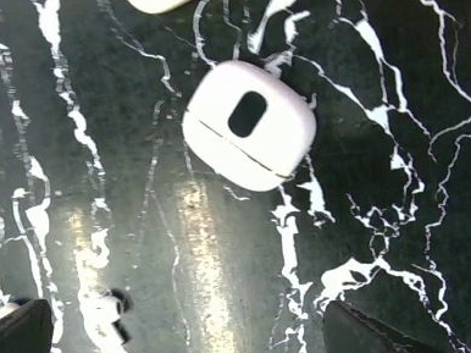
Prompt: How far do I shift left or right to line up with the white charging case seen at (248,125)?
Response: right: 26 millimeters

Prompt: How far does the arm still need to advance before the fingertips are even with the white charging case seen at (248,125)?
Response: approx. 81 millimeters

